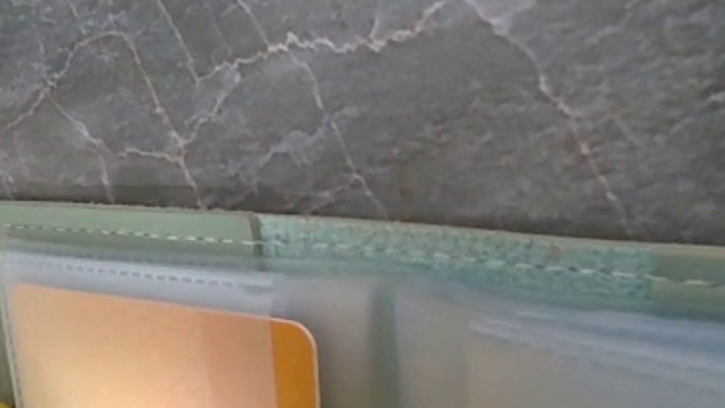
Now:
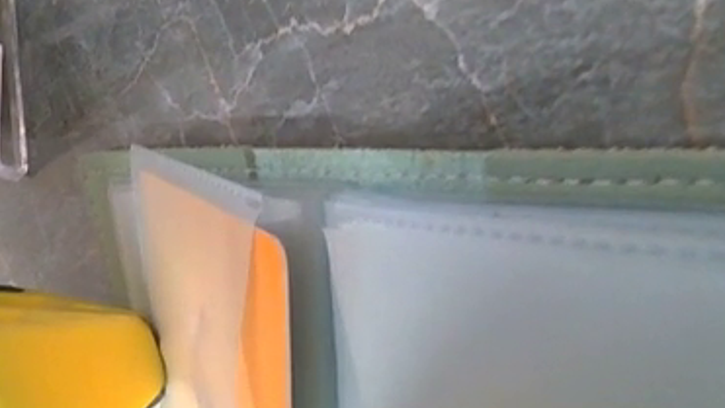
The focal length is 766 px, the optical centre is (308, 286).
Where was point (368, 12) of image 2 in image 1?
[408, 26]
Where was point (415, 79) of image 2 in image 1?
[474, 103]
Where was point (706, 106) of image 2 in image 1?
out of view
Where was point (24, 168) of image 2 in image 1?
out of view
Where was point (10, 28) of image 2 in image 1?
out of view
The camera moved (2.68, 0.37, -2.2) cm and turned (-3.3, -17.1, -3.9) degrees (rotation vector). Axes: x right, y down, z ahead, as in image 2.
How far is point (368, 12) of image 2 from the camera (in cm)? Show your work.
Same point in image 1: (408, 26)
Lens distortion: small
Without the rotation = (408, 26) rotated by (3.3, 17.1, 3.9) degrees = (685, -35)
Shift in x = 685 - 368 = 317 px
Pixels from centre = 685 - 308 = 377 px
Depth = (focal length × move right - pixels from centre × move ahead) / shift = (766 × 2.68 - 377 × (-2.2)) / 317 = (2052.88 - (-829.4)) / 317 = 2882.28 / 317 = 9.1 cm
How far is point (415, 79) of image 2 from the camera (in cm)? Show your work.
Same point in image 1: (474, 103)
Lens distortion: small
Without the rotation = (474, 103) rotated by (3.3, 17.1, 3.9) degrees = (760, 51)
Shift in x = 760 - 415 = 345 px
Pixels from centre = 760 - 308 = 452 px
Depth = (focal length × move right - pixels from centre × move ahead) / shift = (766 × 2.68 - 452 × (-2.2)) / 345 = (2052.88 - (-994.4)) / 345 = 3047.28 / 345 = 8.8 cm
